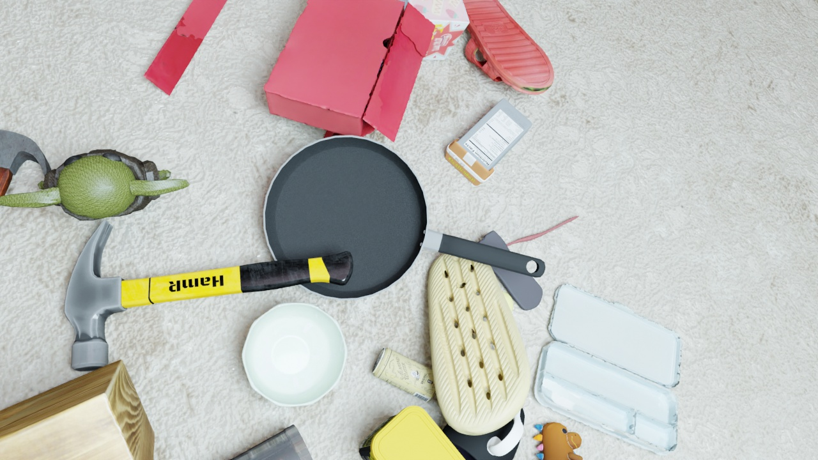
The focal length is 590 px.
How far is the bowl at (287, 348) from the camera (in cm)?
68.4
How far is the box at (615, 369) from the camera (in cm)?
80.9
